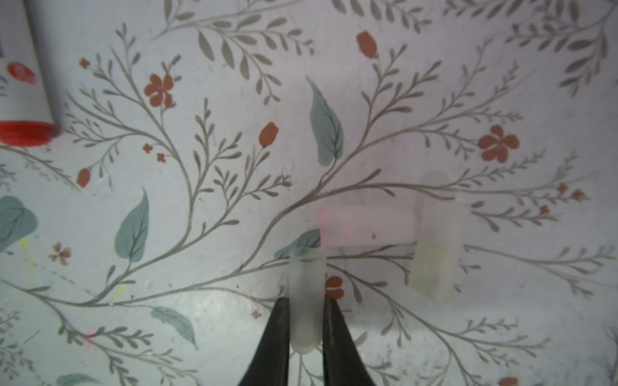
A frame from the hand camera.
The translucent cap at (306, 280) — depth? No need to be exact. Roughly 0.09m from the viewpoint.
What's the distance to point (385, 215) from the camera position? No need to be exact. It's 0.09m away.
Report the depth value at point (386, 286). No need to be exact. 0.10m from the camera.
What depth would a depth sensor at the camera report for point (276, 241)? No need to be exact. Looks like 0.10m.
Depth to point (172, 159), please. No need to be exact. Depth: 0.09m.
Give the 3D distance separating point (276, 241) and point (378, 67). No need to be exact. Roughly 0.08m.
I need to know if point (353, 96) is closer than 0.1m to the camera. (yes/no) Yes
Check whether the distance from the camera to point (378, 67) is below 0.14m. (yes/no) Yes
